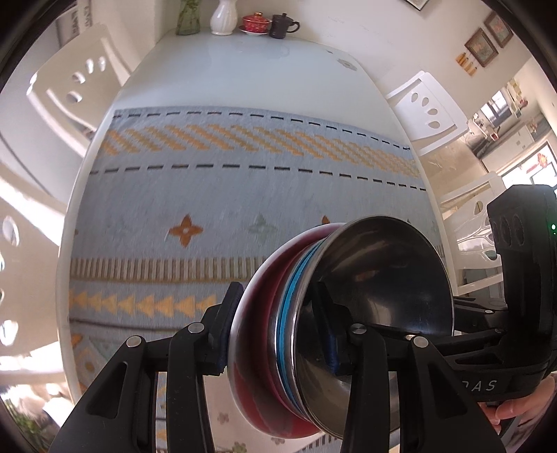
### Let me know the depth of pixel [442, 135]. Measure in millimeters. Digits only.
572

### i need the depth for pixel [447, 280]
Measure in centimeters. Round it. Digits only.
11

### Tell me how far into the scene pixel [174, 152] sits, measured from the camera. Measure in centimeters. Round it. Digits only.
29

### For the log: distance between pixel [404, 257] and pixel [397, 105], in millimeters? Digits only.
967

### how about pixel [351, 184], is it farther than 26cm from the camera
yes

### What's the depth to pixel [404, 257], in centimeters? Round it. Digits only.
12

